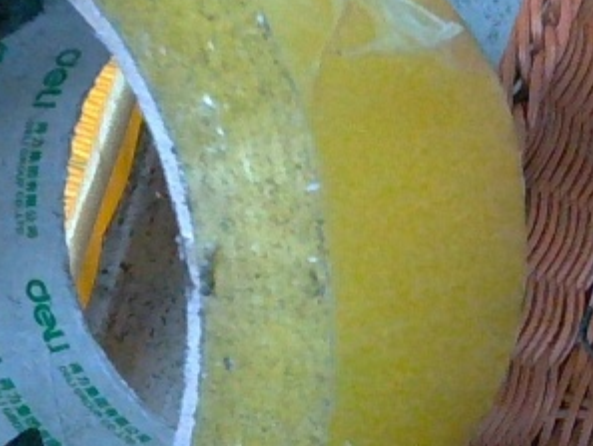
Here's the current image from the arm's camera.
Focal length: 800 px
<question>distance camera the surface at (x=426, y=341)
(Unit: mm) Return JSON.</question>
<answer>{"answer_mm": 83}</answer>
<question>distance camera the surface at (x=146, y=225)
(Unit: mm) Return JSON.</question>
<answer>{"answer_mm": 298}</answer>
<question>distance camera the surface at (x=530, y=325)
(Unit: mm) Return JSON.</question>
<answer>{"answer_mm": 209}</answer>
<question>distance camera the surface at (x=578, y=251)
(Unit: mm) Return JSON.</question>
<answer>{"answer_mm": 220}</answer>
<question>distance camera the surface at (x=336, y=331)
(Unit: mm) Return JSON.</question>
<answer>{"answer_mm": 73}</answer>
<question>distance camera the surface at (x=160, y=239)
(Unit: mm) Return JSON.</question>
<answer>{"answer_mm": 294}</answer>
